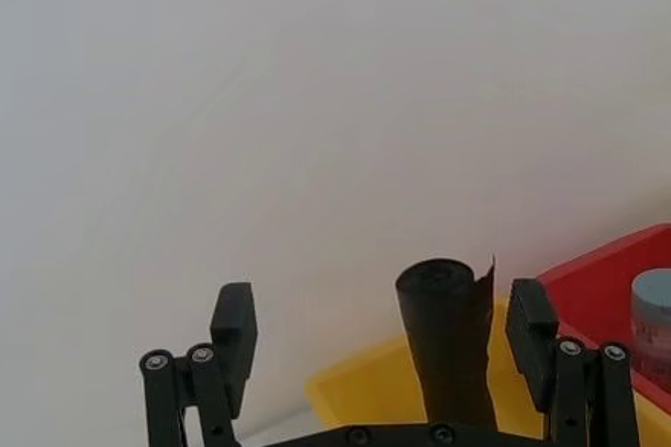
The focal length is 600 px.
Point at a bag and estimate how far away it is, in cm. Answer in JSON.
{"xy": [446, 345], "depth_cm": 31.9}
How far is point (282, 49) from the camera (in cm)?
37.6
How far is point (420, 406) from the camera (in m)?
0.447
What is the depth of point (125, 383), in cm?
40.7
